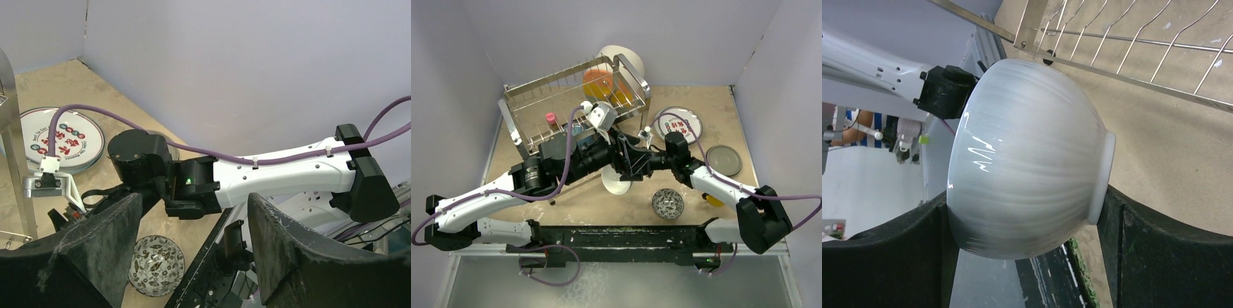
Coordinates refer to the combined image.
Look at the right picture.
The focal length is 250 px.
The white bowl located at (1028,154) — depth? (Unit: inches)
4.0 in.
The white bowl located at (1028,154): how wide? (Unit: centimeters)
7.0 cm.
